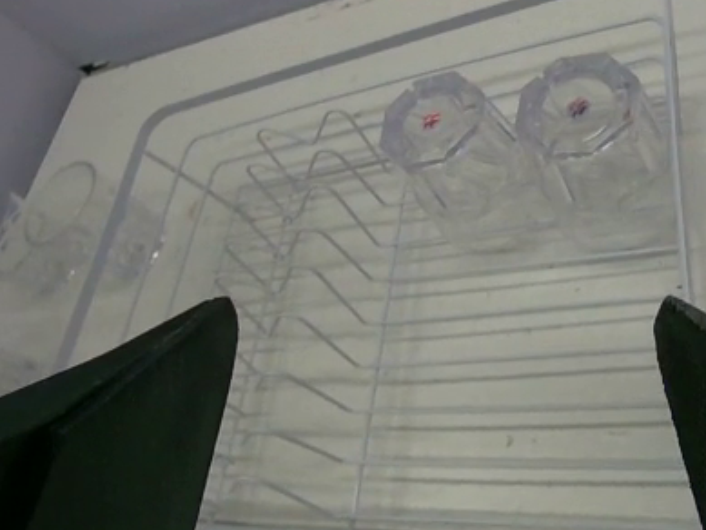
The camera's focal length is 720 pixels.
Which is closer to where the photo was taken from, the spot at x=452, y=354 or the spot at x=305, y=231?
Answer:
spot at x=452, y=354
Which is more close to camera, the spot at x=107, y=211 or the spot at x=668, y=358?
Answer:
spot at x=668, y=358
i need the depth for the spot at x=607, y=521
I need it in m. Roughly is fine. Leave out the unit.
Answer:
0.36
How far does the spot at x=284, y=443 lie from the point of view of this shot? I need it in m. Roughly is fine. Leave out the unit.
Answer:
0.50
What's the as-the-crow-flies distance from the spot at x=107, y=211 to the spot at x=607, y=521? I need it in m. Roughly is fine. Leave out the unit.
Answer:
0.55
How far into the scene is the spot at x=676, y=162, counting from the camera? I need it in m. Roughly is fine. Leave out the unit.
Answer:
0.38
